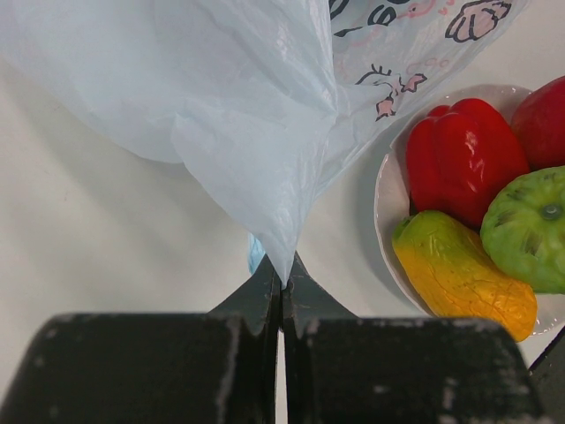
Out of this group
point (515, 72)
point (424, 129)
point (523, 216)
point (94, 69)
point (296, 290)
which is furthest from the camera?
point (515, 72)

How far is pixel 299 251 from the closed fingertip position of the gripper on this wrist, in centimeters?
15.5

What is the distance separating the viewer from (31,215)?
0.287 m

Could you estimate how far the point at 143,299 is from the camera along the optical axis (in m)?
0.290

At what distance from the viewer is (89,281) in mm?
288

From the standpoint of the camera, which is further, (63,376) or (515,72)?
(515,72)

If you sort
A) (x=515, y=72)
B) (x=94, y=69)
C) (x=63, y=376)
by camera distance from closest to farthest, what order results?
(x=63, y=376) < (x=94, y=69) < (x=515, y=72)

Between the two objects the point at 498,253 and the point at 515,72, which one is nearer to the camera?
the point at 498,253

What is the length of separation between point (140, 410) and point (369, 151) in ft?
1.007

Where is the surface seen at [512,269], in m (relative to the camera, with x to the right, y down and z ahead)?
(0.131, 0.032, 0.197)

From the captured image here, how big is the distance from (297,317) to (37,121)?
32.1cm

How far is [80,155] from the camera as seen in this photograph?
0.964ft

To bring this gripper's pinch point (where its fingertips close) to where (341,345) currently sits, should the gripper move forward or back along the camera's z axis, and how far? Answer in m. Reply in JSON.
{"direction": "back", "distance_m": 0.116}

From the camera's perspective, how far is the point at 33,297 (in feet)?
0.930

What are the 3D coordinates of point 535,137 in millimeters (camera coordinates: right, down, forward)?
(178, -55, 243)

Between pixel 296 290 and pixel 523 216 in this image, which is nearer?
pixel 296 290

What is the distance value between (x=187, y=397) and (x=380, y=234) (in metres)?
0.251

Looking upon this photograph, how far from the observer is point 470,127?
8.99 inches

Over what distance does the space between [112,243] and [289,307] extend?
254 mm

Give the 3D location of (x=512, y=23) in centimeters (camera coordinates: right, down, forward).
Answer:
(21.9, -18.5, 33.0)

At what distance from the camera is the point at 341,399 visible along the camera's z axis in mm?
30

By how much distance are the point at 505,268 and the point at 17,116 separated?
1.273ft

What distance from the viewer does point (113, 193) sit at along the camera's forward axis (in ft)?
0.964

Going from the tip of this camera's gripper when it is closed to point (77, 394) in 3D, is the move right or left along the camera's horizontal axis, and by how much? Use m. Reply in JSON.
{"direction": "left", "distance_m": 0.017}

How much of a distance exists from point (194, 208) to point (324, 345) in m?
0.278

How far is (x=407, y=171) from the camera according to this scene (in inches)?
10.81

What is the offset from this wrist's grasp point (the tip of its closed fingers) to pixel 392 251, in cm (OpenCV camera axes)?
(8.5, 1.1, 11.8)
